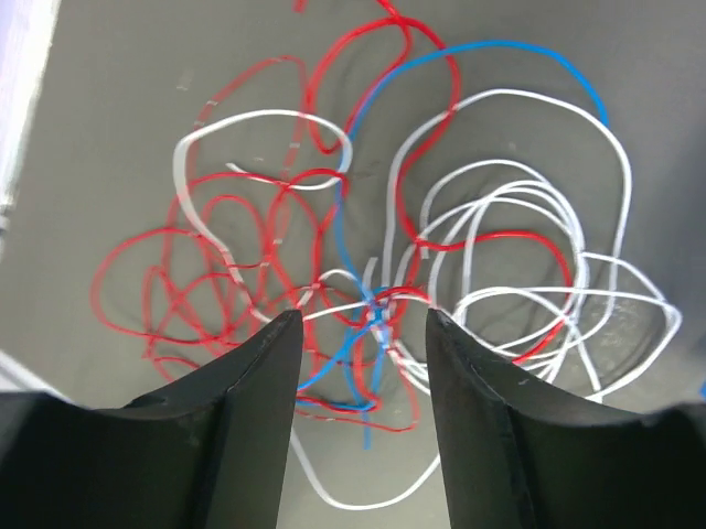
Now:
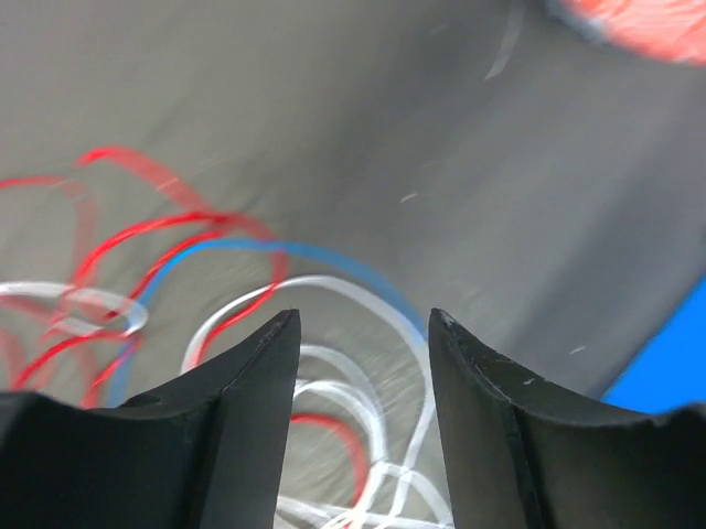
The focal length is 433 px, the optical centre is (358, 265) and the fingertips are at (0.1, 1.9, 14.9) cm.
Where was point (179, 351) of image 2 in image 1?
[380, 193]
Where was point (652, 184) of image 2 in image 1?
out of view
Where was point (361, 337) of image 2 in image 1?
[545, 139]
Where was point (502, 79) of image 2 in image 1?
out of view
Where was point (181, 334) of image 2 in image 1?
[380, 177]
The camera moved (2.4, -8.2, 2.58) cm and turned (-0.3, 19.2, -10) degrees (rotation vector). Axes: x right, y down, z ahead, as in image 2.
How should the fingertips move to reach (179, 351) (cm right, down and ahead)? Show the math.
Match in image 1: (380, 193)
Lens distortion: small
Without the rotation = (380, 193) rotated by (0.3, -19.2, 10) degrees = (245, 180)
Disparity in y = 180 - 351 = -171 px
Pixels from centre = 180 - 265 = -85 px
Depth = (focal length · move down - pixels from centre · move ahead) / disparity = (433 · (-8.2) - (-85) · 2.58) / (-171) = (-3550.6 - (-219.3)) / (-171) = -3331.3 / (-171) = 19.5 cm
Right of the camera = (x - centre x) · depth / focal length = (179 - 358) · 19.5 / 433 = -8.1 cm
Down from the camera = (y - centre y) · depth / focal length = (351 - 265) · 19.5 / 433 = 3.9 cm
Offset = (right, down, depth) - fingertips = (-8.1, 3.9, 19.5) - (0.1, 1.9, 14.9) = (-8.2, 2.0, 4.6) cm
Between the fingers? no
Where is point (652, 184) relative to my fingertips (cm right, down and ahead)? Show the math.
Match in image 1: out of view, so can't triangulate
Estimated depth ≈ 17.8 cm
Right of the camera ≈ 12.3 cm
Down from the camera ≈ -3.4 cm
Offset = (right, down, depth) - fingertips = (12.3, -3.4, 17.8) - (0.1, 1.9, 14.9) = (12.2, -5.3, 2.9) cm
Between the fingers? no
